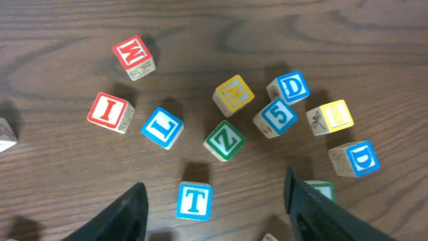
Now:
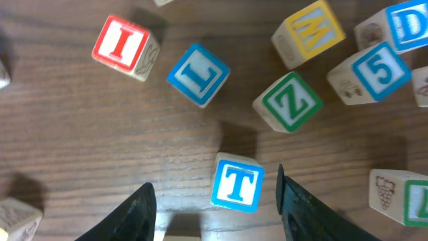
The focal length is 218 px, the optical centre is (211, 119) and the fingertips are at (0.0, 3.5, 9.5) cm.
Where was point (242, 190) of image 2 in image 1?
[198, 204]
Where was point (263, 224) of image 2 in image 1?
[220, 233]
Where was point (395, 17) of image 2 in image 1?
[283, 83]
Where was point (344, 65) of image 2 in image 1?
[259, 112]
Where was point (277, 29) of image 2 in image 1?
[214, 92]
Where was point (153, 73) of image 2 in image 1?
[130, 128]
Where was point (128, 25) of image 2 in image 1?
[113, 98]
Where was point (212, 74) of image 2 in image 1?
[171, 125]
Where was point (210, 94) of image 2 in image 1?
[171, 139]
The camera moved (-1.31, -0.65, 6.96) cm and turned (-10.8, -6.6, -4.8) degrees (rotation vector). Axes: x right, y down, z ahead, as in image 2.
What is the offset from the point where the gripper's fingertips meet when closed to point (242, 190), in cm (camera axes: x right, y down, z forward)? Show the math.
In image 1: (198, 204)
Lens distortion: small
With the camera's turn undone = (198, 204) rotated by (10.8, 6.6, 4.8) degrees = (218, 159)
Shift in y = 159 - 190 = -31 px
Pixels from centre = 159 - 119 = 40 px
Depth = (focal length * move down - pixels from centre * move ahead) / shift = (218 * (-0.65) - 40 * 6.96) / (-31) = (-141.7 - 278.4) / (-31) = -420.1 / (-31) = 13.6 cm
Right of the camera = (x - centre x) * depth / focal length = (242 - 211) * 13.6 / 218 = 1.9 cm
Down from the camera = (y - centre y) * depth / focal length = (190 - 119) * 13.6 / 218 = 4.4 cm
From the fingertips = (right, down, depth) - fingertips = (1.9, 4.4, 13.6) - (0.0, 3.5, 9.5) = (1.9, 0.9, 4.1) cm
Is that point where the fingertips would close? no
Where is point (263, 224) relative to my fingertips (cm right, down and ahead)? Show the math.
In image 1: (220, 233)
Lens distortion: small
With the camera's turn undone = (220, 233) rotated by (10.8, 6.6, 4.8) degrees = (236, 187)
Shift in y = 187 - 224 = -37 px
Pixels from centre = 187 - 119 = 68 px
Depth = (focal length * move down - pixels from centre * move ahead) / shift = (218 * (-0.65) - 68 * 6.96) / (-37) = (-141.7 - 473.28) / (-37) = -614.98 / (-37) = 16.6 cm
Right of the camera = (x - centre x) * depth / focal length = (263 - 211) * 16.6 / 218 = 4.0 cm
Down from the camera = (y - centre y) * depth / focal length = (224 - 119) * 16.6 / 218 = 8.0 cm
From the fingertips = (right, down, depth) - fingertips = (4.0, 8.0, 16.6) - (0.0, 3.5, 9.5) = (4.0, 4.5, 7.1) cm
Is that point where the fingertips would close? no
